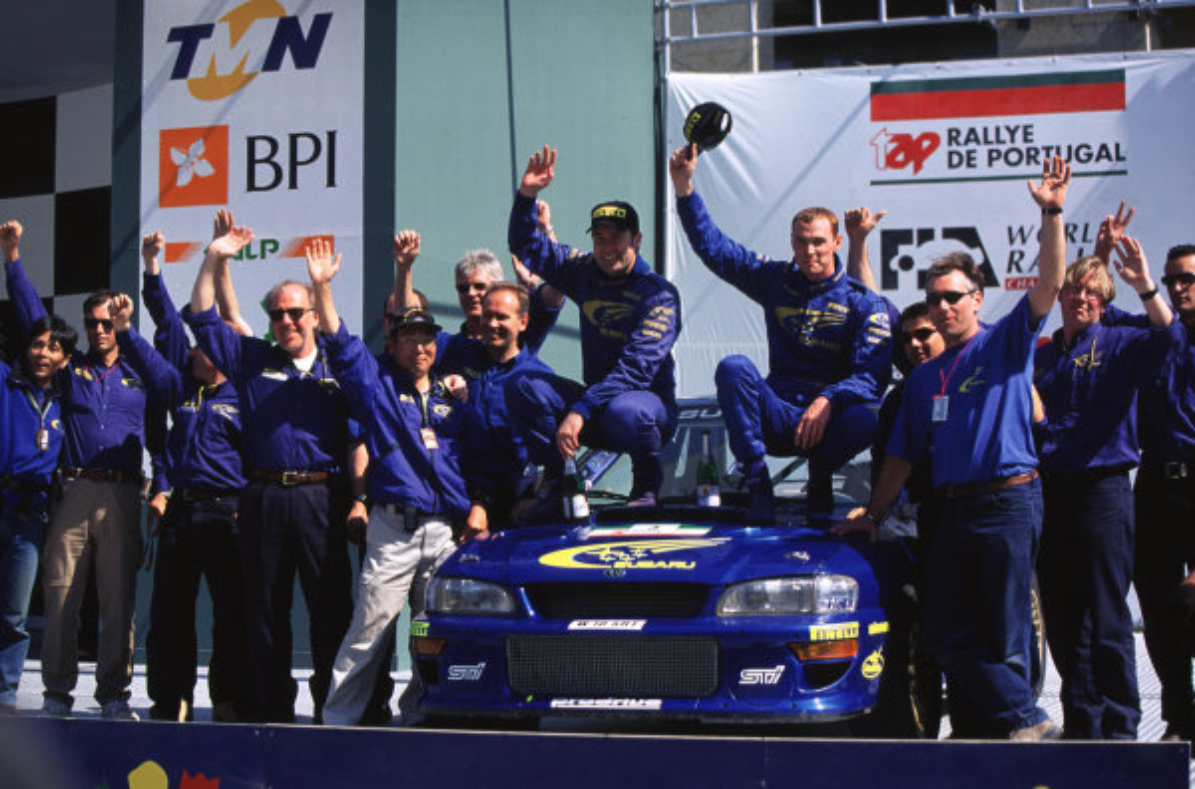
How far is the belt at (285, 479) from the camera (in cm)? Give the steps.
Edge pixels: (248, 478), (331, 478)
Actual size ≈ 34.2 cm
Size in pixels = 331 - 248 = 83 px
Focal length ≈ 2780 px
Depth = focal length * actual size / size in pixels = 2780 * 34.2 / 83 = 1145.5 cm
